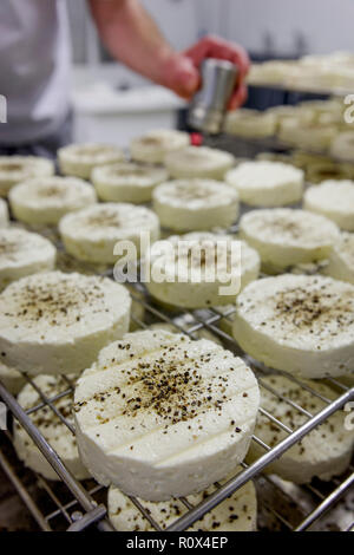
Operator: What is the real-world size of the metal pepper shaker at x=212, y=96 at its longest? Use a full sentence.
Robot: The span of the metal pepper shaker at x=212, y=96 along its longest direction is 7.8 centimetres.
Operator: Looking at the picture, what's the actual width of the cracked pepper on cheese at x=164, y=413? Use a full sentence.
Robot: The cracked pepper on cheese at x=164, y=413 is roughly 10.9 centimetres across.
Operator: Need depth of the cracked pepper on cheese at x=164, y=413 from the camera. Use a full sentence.
Robot: In camera coordinates, the cracked pepper on cheese at x=164, y=413 has a depth of 45.0 centimetres.
Operator: The metal pepper shaker at x=212, y=96 to the cracked pepper on cheese at x=164, y=413, how far? Use a full sentence.
Robot: As the crow flies, the metal pepper shaker at x=212, y=96 to the cracked pepper on cheese at x=164, y=413 is 40.9 centimetres.
